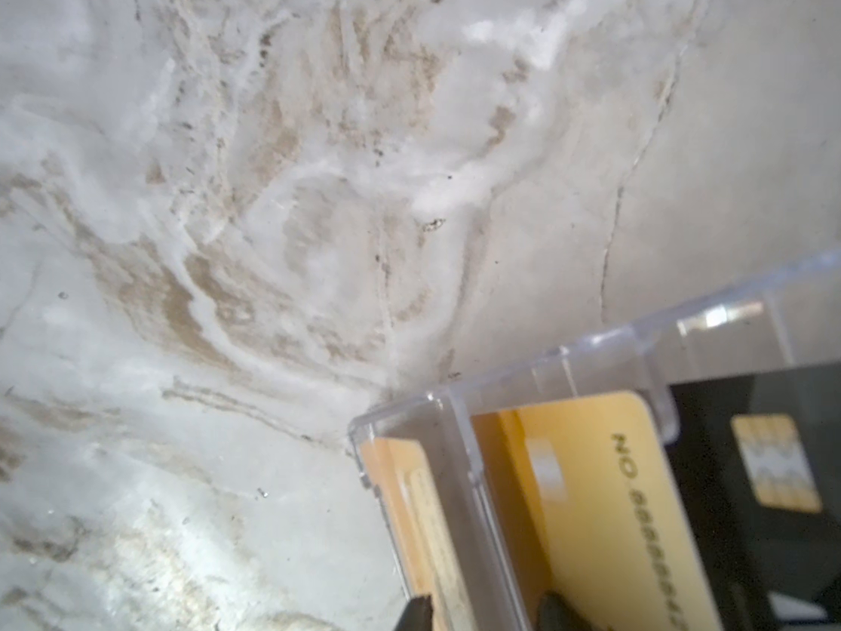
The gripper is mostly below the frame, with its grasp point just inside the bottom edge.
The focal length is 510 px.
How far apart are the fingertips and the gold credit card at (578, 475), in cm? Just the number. 3.8
